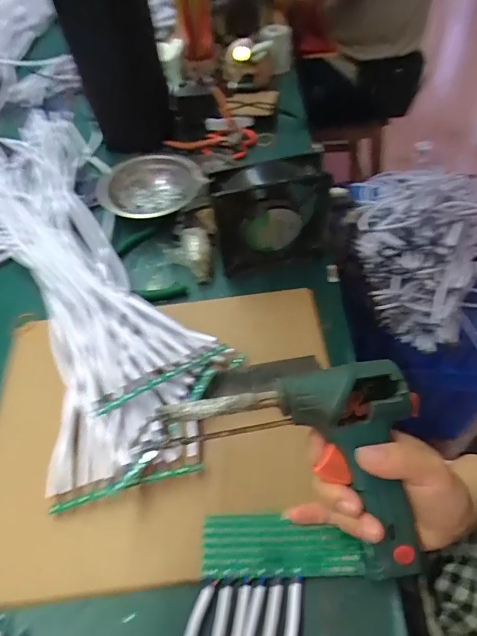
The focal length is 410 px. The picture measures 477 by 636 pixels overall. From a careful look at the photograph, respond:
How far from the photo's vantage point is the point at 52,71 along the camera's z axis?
0.773 m

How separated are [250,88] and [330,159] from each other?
91.8 centimetres

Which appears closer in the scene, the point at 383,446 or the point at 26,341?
the point at 383,446

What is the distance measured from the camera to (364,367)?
0.938 ft

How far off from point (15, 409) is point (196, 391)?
0.176 m

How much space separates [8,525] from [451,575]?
391 mm

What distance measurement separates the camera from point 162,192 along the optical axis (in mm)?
587

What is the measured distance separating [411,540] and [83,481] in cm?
24.7

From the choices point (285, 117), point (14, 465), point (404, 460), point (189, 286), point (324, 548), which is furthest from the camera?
point (285, 117)

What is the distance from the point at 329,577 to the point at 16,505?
256 millimetres

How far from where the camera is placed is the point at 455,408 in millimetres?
1025

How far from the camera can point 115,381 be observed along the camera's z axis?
350 mm

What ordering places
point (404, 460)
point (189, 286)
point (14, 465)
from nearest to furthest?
1. point (404, 460)
2. point (14, 465)
3. point (189, 286)

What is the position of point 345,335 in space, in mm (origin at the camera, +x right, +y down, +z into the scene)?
(111, 18, 425)

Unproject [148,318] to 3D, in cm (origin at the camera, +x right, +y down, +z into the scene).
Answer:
(-8.4, 0.1, 38.3)

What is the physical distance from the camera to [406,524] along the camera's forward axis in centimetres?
27.6

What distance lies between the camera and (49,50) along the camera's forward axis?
40.59 inches

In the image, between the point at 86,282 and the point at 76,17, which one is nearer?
the point at 86,282

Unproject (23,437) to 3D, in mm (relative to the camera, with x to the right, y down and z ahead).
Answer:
(-194, 107, 370)

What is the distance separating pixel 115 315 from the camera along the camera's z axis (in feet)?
1.280

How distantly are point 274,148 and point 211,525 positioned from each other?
548 mm

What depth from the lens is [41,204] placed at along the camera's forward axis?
1.751 ft

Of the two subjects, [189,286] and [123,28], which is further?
[123,28]
